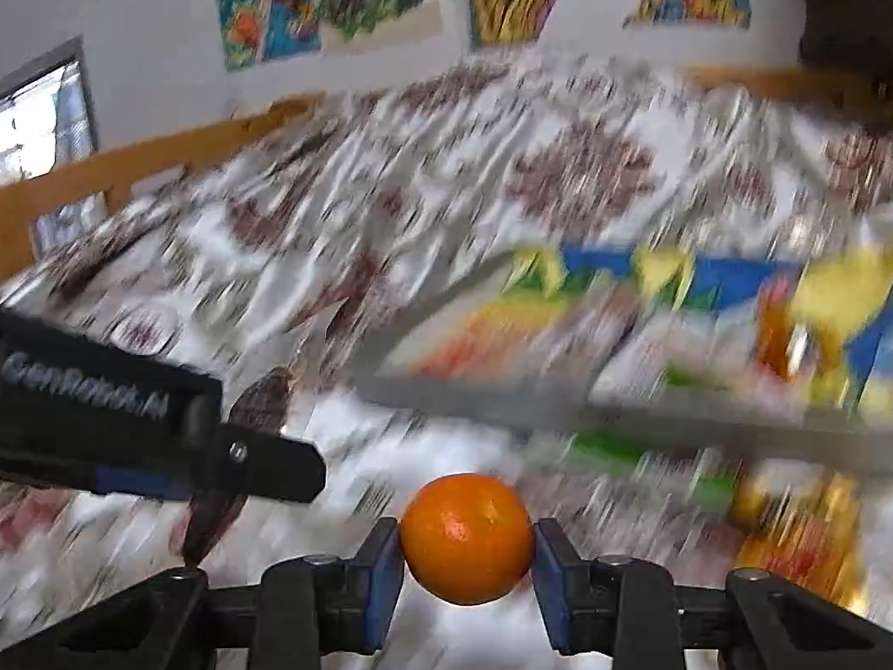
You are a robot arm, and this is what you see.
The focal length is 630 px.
> For the small orange at 467,533, is its width over 70 millimetres? Reply YES or NO.
NO
